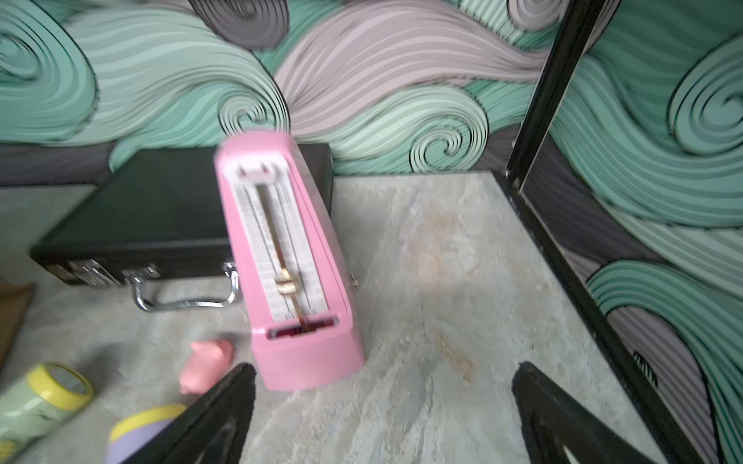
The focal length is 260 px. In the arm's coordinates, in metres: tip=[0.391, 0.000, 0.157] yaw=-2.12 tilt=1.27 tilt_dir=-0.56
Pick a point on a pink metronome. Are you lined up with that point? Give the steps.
Pink metronome: pixel (289, 261)
Where the gripper would land if lowered straight down: (371, 455)
Error right in the image ≈ -0.064 m
Error up in the image ≈ 0.085 m
Image right, in the arm's axes = (cos(yaw), sin(yaw)) = (cos(-2.12), sin(-2.12)) = (-0.522, -0.853)
Image up, in the arm's axes = (-sin(yaw), cos(yaw)) = (0.853, -0.522)
Move = error right · image right + error up · image up = -0.064 · (-0.522, -0.853) + 0.085 · (0.853, -0.522) = (0.106, 0.010) m
Target = tip + move = (0.391, 0.000) + (0.106, 0.010) = (0.497, 0.010) m
Length of the move = √(0.106² + 0.010²) = 0.106 m
Lined up (within 0.02 m)? 0.106 ≥ 0.02, so no
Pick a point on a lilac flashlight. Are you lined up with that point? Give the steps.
Lilac flashlight: pixel (141, 430)
Where the gripper would land if lowered straight down: (371, 455)
Error right in the image ≈ -0.168 m
Error up in the image ≈ 0.007 m
Image right, in the arm's axes = (cos(yaw), sin(yaw)) = (cos(-2.12), sin(-2.12)) = (-0.522, -0.853)
Image up, in the arm's axes = (-sin(yaw), cos(yaw)) = (0.853, -0.522)
Move = error right · image right + error up · image up = -0.168 · (-0.522, -0.853) + 0.007 · (0.853, -0.522) = (0.094, 0.140) m
Target = tip + move = (0.391, 0.000) + (0.094, 0.140) = (0.485, 0.140) m
Length of the move = √(0.094² + 0.140²) = 0.169 m
Lined up (within 0.02 m)? 0.169 ≥ 0.02, so no
